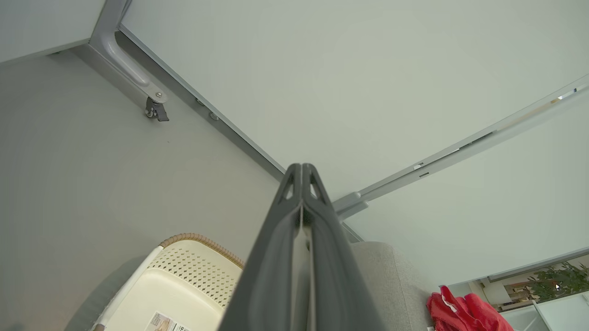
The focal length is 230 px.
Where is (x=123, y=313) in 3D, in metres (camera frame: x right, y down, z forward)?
(-0.299, 0.269, 0.376)

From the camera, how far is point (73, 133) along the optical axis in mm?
457

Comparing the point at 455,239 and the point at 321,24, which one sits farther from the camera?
the point at 455,239

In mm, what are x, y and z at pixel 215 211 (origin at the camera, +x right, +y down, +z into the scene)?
(-222, 146, 632)

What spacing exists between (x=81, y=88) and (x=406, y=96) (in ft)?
2.77

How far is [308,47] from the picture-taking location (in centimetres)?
59.5

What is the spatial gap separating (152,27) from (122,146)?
1.088ft

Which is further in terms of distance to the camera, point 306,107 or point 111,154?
point 306,107

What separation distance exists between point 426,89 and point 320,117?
31.5 centimetres

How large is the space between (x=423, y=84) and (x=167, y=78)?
2.553ft

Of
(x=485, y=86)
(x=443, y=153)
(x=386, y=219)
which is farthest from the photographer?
(x=386, y=219)

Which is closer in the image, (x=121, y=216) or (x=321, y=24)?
(x=121, y=216)

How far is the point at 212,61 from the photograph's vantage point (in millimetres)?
637

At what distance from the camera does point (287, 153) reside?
32.26 inches

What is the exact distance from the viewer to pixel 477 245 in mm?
1057

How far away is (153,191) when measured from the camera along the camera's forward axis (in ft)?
1.75

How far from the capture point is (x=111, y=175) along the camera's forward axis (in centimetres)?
47.8

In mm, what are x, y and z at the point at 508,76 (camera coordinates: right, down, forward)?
(588, -230, 594)

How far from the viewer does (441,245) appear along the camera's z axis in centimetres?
107.5

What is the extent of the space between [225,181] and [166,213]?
0.693ft

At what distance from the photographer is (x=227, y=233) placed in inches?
24.76

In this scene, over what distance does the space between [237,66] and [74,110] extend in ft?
1.29

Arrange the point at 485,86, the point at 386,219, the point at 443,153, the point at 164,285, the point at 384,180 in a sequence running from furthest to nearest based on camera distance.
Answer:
the point at 386,219 > the point at 384,180 > the point at 443,153 > the point at 485,86 > the point at 164,285
